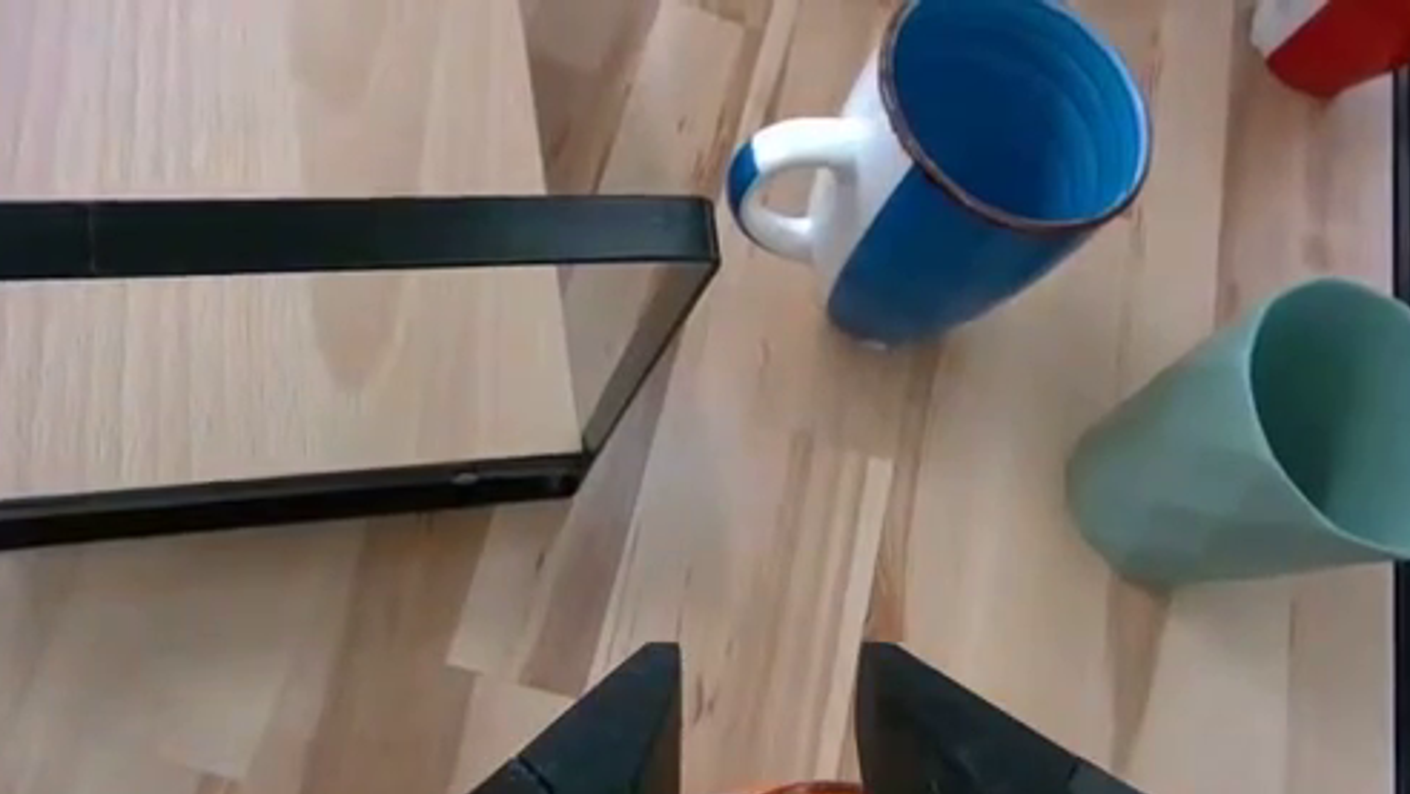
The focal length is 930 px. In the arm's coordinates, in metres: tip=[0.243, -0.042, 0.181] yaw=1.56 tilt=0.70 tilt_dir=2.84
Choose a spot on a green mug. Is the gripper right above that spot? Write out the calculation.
Green mug: pixel (1356, 477)
Spot straight below the gripper: (589, 772)
Error right in the image ≈ 0.255 m
Error up in the image ≈ 0.098 m
Image right, in the arm's axes = (cos(yaw), sin(yaw)) = (cos(1.56), sin(1.56)) = (0.011, 1.000)
Image up, in the arm's axes = (-sin(yaw), cos(yaw)) = (-1.000, 0.011)
Move = error right × image right + error up × image up = 0.255 × (0.011, 1.000) + 0.098 × (-1.000, 0.011) = (-0.095, 0.256) m
Target = tip + move = (0.243, -0.042) + (-0.095, 0.256) = (0.148, 0.214) m
Distance to move = √((-0.095)² + 0.256²) = 0.273 m
Lined up (within 0.02 m)? 0.273 ≥ 0.02, so no
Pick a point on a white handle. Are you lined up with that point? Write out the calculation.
White handle: pixel (801, 141)
Spot straight below the gripper: (589, 772)
Error right in the image ≈ 0.045 m
Error up in the image ≈ 0.175 m
Image right, in the arm's axes = (cos(yaw), sin(yaw)) = (cos(1.56), sin(1.56)) = (0.011, 1.000)
Image up, in the arm's axes = (-sin(yaw), cos(yaw)) = (-1.000, 0.011)
Move = error right × image right + error up × image up = 0.045 × (0.011, 1.000) + 0.175 × (-1.000, 0.011) = (-0.175, 0.047) m
Target = tip + move = (0.243, -0.042) + (-0.175, 0.047) = (0.068, 0.005) m
Distance to move = √((-0.175)² + 0.047²) = 0.181 m
Lined up (within 0.02 m)? 0.181 ≥ 0.02, so no
